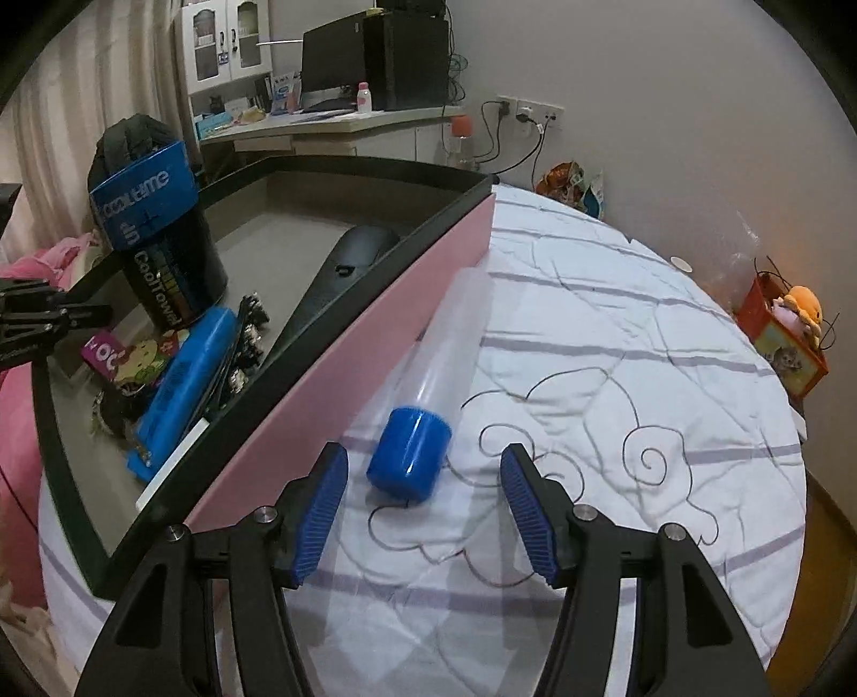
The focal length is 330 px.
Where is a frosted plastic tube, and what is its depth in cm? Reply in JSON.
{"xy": [406, 463], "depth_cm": 10.4}
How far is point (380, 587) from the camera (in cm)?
9.2
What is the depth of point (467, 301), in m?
0.163
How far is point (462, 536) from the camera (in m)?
0.103
